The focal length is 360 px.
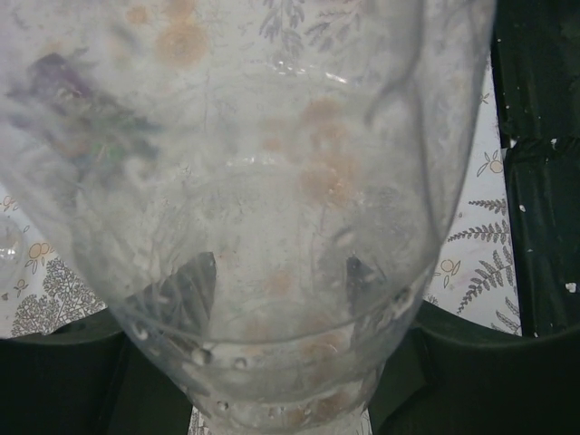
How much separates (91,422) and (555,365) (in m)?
0.074

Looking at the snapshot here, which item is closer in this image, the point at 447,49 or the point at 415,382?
the point at 415,382

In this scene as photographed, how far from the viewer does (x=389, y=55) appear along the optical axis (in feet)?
0.870

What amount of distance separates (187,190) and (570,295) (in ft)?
0.804

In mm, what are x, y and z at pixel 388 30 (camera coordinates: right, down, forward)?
(80, -144, 267)

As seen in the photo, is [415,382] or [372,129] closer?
[415,382]

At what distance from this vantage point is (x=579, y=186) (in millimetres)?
219

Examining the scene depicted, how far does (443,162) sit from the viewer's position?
0.800ft

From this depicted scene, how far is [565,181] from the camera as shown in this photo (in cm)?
22.0

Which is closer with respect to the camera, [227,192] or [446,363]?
[446,363]

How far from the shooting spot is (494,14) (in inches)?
10.15

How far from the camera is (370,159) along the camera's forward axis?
245mm

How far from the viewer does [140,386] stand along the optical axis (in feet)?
0.271

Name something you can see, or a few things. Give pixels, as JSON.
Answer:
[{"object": "clear bottle", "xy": [271, 182]}]

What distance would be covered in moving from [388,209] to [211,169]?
0.410ft

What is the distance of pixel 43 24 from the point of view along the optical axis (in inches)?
12.57

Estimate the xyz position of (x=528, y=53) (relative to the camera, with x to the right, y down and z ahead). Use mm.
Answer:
(173, -117, 246)

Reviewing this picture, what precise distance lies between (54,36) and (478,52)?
1.159ft
